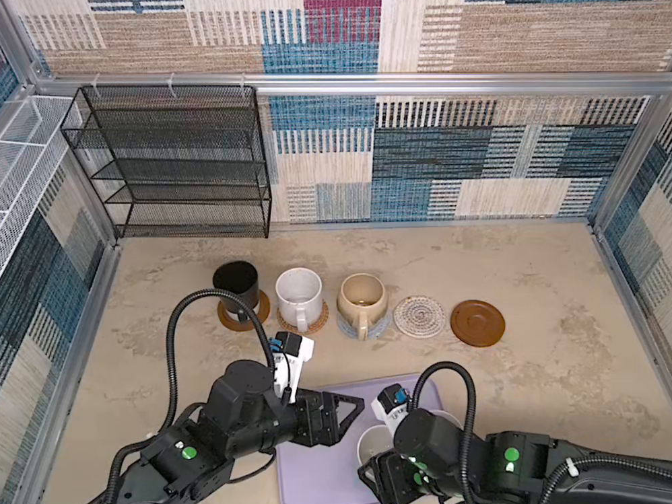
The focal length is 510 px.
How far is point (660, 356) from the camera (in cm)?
105.1
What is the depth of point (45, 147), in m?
0.823
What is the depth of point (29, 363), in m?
0.942
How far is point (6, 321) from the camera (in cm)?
87.7
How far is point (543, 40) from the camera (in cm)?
92.3
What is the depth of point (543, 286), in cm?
111.5
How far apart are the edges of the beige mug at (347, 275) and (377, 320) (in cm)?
10.8
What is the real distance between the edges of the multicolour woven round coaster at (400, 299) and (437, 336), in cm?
10.7
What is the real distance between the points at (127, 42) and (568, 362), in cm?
101.3
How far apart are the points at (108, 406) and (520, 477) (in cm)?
74.8
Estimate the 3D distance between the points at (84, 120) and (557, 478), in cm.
95.4
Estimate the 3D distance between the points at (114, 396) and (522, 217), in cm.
100.0
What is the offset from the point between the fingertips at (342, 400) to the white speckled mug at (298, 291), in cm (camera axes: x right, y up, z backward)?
-8.6, 15.0, -28.8
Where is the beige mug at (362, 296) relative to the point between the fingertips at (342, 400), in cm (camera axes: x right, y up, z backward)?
4.4, 14.1, -28.5
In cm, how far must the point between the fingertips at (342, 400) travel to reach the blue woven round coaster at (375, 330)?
30.2
